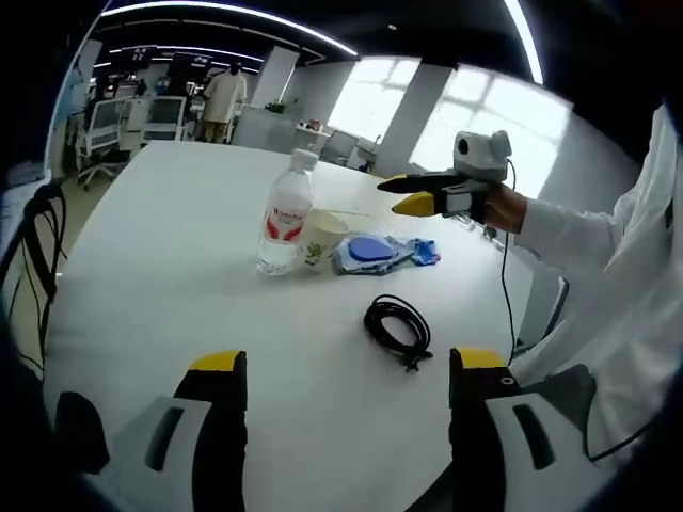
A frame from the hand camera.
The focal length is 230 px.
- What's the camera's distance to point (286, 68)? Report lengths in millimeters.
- ~4082 mm
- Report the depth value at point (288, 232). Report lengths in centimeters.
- ~27.5 cm
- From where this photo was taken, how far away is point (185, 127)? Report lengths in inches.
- ~67.1 in
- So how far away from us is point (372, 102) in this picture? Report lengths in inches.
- ~129.6 in
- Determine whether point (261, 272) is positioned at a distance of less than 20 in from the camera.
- Yes
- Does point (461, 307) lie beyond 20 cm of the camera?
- Yes
